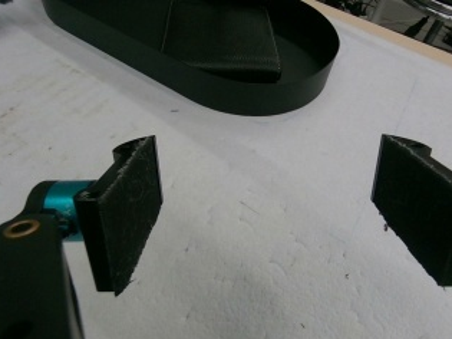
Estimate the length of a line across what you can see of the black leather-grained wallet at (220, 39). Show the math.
Physical size ≈ 9.4 cm
Edges: (164, 36), (275, 43)
Size in pixels = √((275 − 164)² + (43 − 36)²) = 111 px
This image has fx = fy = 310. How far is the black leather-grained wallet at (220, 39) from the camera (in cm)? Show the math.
Depth = focal length × physical size ÷ size in pixels = 310 × 9.4 ÷ 111 = 26.3 cm
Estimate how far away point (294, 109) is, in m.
0.245
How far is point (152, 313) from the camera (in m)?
0.144
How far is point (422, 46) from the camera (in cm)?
34.8
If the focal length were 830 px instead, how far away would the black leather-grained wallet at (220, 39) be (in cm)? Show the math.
Depth = focal length × physical size ÷ size in pixels = 830 × 9.4 ÷ 111 = 70.3 cm
